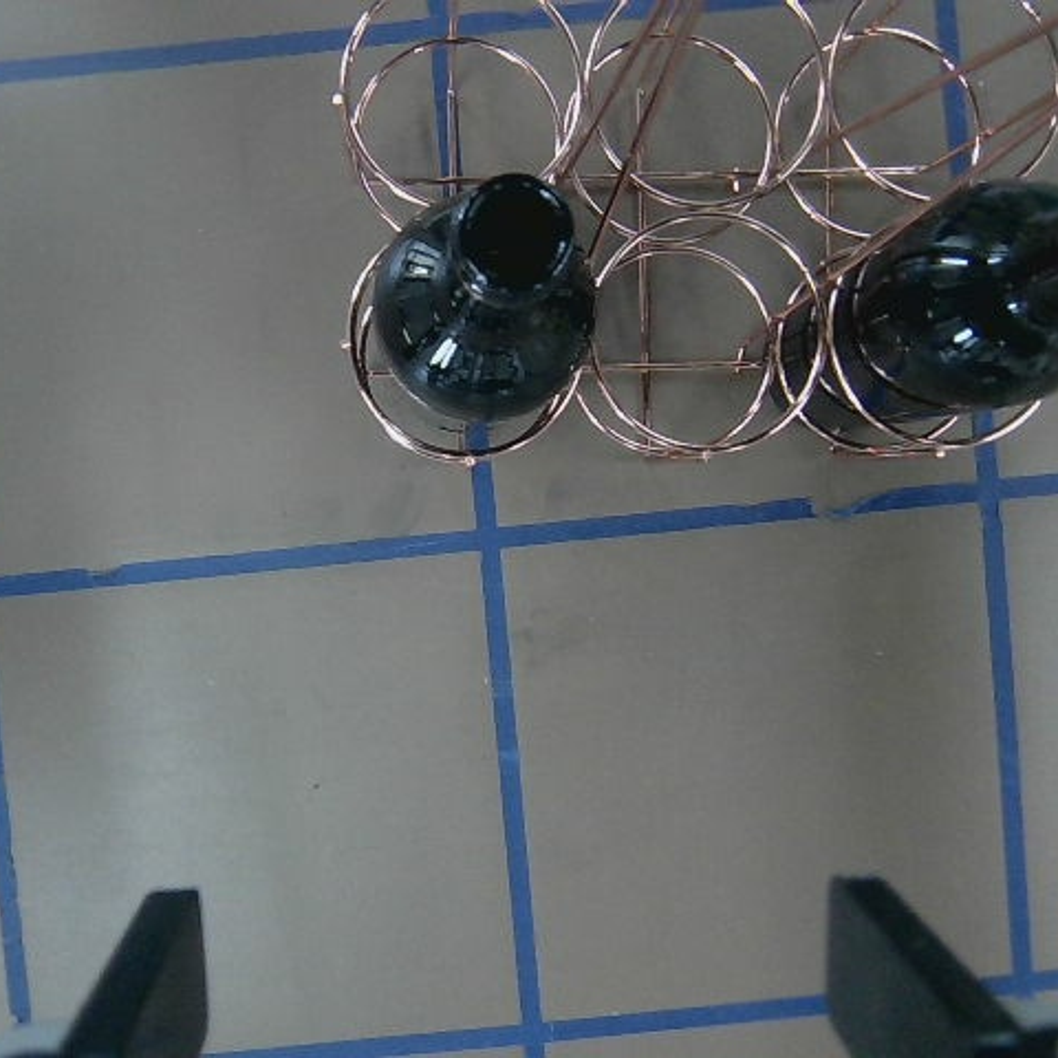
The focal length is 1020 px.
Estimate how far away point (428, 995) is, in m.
0.48
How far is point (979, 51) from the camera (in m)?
0.47
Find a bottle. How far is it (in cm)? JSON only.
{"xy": [988, 307], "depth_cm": 30.2}
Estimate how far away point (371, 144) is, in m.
0.47
